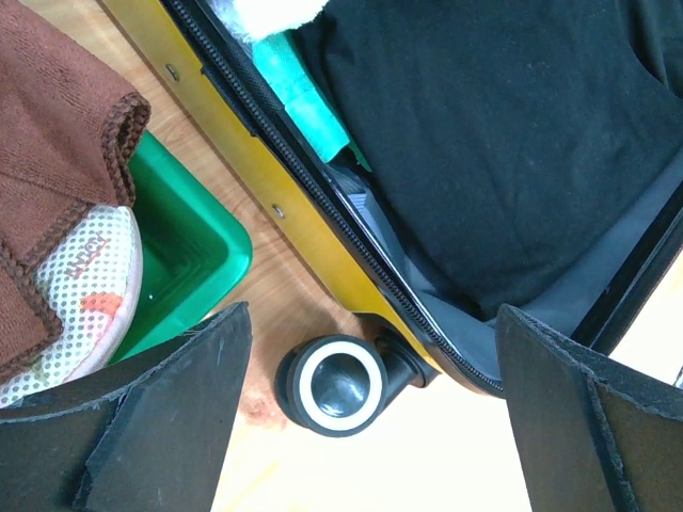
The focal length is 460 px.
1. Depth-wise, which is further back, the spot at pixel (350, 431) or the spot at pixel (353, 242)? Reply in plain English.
Of the spot at pixel (350, 431) and the spot at pixel (353, 242), the camera is farther from the spot at pixel (350, 431).
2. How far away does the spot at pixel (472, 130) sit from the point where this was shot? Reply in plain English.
Relative to the camera, the spot at pixel (472, 130) sits at a depth of 28.2 centimeters.
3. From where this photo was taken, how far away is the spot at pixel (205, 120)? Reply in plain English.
The z-distance from the camera to the spot at pixel (205, 120) is 25.1 centimeters.
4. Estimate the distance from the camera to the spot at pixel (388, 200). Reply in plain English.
The spot at pixel (388, 200) is at a depth of 27.3 centimeters.
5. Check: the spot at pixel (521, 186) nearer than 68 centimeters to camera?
yes
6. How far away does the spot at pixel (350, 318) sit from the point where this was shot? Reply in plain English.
Along the camera's viewing axis, the spot at pixel (350, 318) is 30.4 centimeters out.
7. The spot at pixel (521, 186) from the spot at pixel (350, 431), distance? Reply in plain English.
The actual distance between the spot at pixel (521, 186) and the spot at pixel (350, 431) is close to 18.0 centimeters.
